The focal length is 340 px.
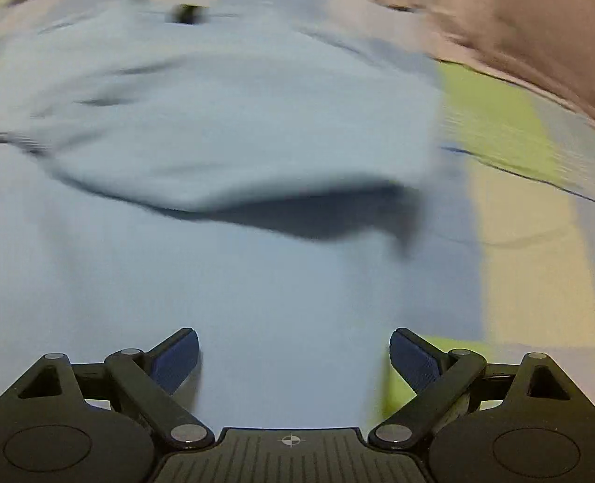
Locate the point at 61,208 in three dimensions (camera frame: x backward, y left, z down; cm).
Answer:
(-18.3, 15.1, -2.2)

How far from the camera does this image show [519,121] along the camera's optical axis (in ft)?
1.058

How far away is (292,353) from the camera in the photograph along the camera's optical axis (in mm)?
165

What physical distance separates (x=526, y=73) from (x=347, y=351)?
17.82 inches

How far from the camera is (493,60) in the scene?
1.160 feet

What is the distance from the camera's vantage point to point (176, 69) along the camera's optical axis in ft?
0.885

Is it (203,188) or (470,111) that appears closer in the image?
(203,188)

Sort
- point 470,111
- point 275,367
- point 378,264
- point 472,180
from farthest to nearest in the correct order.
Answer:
point 470,111, point 472,180, point 378,264, point 275,367

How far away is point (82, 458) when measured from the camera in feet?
0.133

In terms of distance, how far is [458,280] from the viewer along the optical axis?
20.3cm

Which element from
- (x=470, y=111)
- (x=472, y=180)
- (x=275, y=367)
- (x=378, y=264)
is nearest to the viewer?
(x=275, y=367)

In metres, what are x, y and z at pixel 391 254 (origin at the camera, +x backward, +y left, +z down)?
(-0.204, -0.057, 0.008)

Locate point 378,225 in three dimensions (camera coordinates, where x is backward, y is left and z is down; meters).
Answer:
(-0.212, -0.051, -0.010)

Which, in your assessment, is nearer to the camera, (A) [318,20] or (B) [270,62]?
(B) [270,62]

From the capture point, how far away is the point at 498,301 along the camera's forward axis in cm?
20.0

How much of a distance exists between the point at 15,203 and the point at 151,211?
110 mm

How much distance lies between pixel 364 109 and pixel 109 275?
23.3 cm

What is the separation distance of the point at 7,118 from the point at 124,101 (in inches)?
4.95

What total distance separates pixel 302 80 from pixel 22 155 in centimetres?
24.5

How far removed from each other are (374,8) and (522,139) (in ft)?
0.861

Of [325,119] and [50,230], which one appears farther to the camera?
[325,119]

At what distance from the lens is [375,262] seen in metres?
0.199

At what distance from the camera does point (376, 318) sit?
181 millimetres
